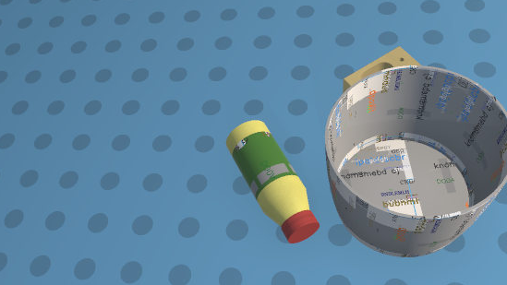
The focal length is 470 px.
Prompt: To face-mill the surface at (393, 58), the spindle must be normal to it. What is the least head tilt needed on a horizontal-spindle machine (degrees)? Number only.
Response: 90

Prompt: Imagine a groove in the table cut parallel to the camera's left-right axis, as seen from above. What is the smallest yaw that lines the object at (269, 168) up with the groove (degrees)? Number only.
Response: 64

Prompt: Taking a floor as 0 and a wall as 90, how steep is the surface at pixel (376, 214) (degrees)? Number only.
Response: 90

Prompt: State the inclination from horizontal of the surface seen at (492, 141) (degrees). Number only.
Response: 88

